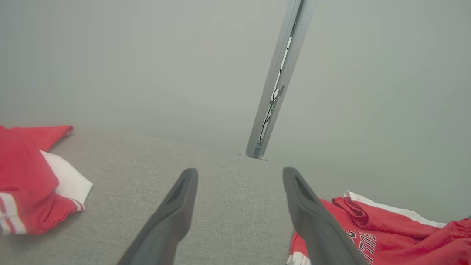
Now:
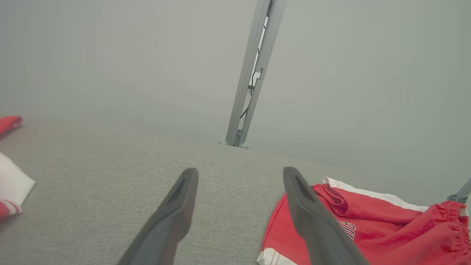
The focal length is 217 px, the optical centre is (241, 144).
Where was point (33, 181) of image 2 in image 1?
[91, 183]
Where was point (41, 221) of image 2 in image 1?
[102, 218]
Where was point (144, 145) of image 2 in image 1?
[179, 155]
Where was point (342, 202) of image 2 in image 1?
[363, 215]
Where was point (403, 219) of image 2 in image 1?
[421, 233]
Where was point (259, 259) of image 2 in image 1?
[288, 262]
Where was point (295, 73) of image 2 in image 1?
[315, 90]
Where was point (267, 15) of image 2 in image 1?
[291, 34]
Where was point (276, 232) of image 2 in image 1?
[302, 239]
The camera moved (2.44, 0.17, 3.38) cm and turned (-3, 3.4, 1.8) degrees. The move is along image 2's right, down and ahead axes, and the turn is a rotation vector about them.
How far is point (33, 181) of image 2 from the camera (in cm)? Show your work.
In image 1: (91, 183)
Lens distortion: too large to triangulate
Depth ≈ 23.5 cm
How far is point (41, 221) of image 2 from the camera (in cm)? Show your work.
In image 1: (102, 218)
Lens distortion: too large to triangulate
Depth ≈ 20.2 cm
